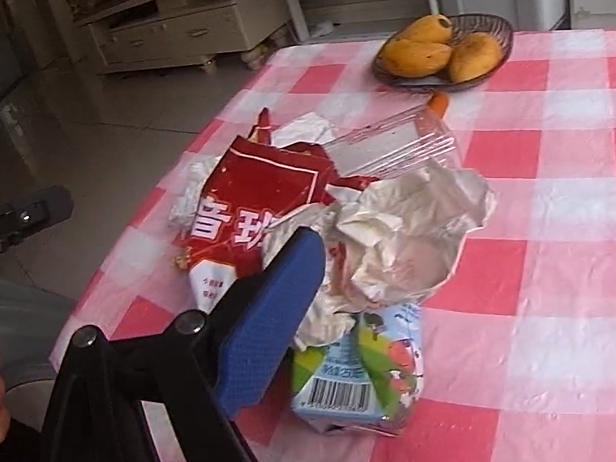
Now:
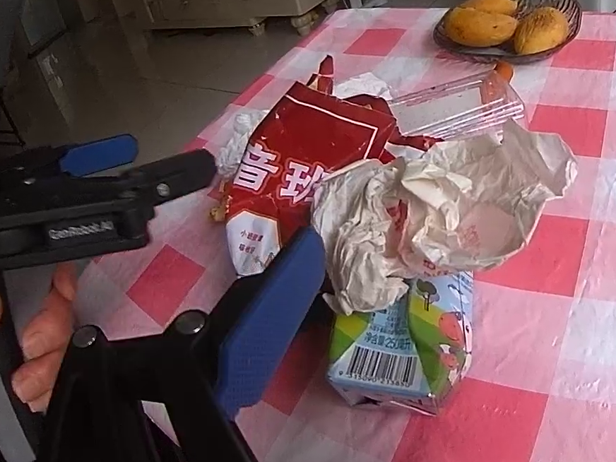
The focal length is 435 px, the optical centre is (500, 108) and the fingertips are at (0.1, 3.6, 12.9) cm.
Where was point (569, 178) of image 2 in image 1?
[488, 209]
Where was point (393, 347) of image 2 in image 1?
[348, 376]
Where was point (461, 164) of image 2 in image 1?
[395, 201]
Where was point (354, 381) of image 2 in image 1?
[315, 410]
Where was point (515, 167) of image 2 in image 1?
[443, 201]
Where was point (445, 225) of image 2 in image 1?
[382, 262]
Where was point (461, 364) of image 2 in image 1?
[413, 388]
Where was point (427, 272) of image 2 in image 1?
[369, 306]
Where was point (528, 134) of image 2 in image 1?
[449, 171]
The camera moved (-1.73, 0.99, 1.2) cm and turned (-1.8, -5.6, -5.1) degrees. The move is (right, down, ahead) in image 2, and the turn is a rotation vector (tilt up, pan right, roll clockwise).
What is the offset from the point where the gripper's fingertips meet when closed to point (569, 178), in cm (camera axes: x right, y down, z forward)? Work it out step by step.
In image 1: (488, 209)
Lens distortion: small
Without the rotation = (488, 209) rotated by (1.8, 5.6, 5.1) degrees = (522, 195)
Parallax in x = 522 - 569 = -47 px
Pixels from centre = 522 - 500 = 22 px
Depth = (focal length * move right - pixels from centre * move ahead) / parallax = (435 * (-1.73) - 22 * 1.2) / (-47) = (-752.55 - 26.4) / (-47) = -778.95 / (-47) = 16.6 cm
Right of the camera = (x - centre x) * depth / focal length = (569 - 500) * 16.6 / 435 = 2.6 cm
Down from the camera = (y - centre y) * depth / focal length = (178 - 108) * 16.6 / 435 = 2.7 cm
From the fingertips = (right, down, depth) - fingertips = (2.6, 2.7, 16.6) - (0.1, 3.6, 12.9) = (2.5, -0.9, 3.7) cm
Is that point where the fingertips would close? no
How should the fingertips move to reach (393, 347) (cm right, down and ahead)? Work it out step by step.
In image 1: (348, 376)
Lens distortion: too large to triangulate
Depth by eye ~ 15.2 cm
Right of the camera ~ -4.3 cm
Down from the camera ~ 9.6 cm
From the fingertips = (right, down, depth) - fingertips = (-4.3, 9.6, 15.2) - (0.1, 3.6, 12.9) = (-4.4, 6.0, 2.3) cm
Is that point where the fingertips would close? no
